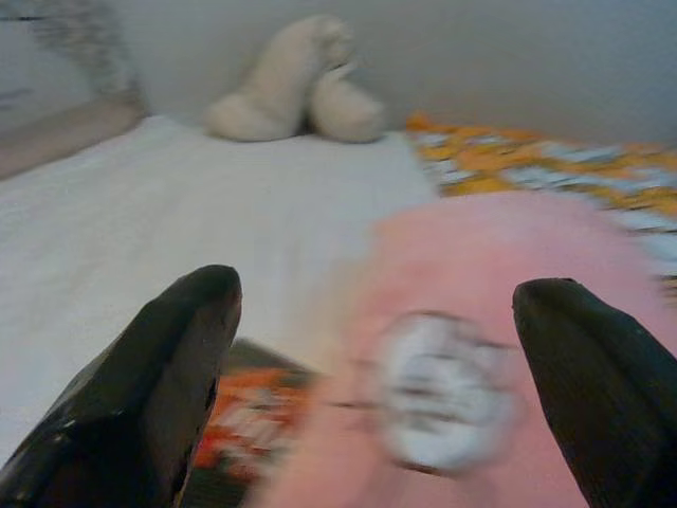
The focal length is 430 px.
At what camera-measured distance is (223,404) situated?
0.324 meters

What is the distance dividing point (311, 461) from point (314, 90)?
0.993 metres

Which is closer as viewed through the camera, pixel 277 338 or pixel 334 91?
pixel 277 338

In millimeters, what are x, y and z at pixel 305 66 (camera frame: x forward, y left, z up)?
(1023, 86, 448)

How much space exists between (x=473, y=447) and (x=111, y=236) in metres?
0.559

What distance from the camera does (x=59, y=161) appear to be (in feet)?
2.882

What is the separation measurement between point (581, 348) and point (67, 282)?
21.29 inches

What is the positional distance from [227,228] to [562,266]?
0.470 m

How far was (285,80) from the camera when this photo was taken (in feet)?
3.392

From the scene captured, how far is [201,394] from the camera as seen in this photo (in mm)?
79

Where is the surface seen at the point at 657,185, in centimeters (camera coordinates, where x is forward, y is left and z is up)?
(85.4, -63.0, 13.7)

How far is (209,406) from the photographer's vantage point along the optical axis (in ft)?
0.281

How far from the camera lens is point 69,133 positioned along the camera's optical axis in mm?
956

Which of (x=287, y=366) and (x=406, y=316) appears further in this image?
(x=287, y=366)

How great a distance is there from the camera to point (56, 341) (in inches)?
15.64

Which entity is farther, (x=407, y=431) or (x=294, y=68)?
(x=294, y=68)

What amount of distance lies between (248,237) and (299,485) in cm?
43.3

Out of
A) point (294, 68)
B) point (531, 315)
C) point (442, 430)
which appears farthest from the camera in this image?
point (294, 68)

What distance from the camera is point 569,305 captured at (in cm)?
8.4

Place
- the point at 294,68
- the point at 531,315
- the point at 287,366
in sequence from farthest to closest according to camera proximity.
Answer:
the point at 294,68 → the point at 287,366 → the point at 531,315

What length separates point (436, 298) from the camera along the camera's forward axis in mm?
246

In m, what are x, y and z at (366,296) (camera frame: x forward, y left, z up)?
(0.290, -0.017, -0.028)

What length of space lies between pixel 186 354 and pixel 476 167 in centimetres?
91.3
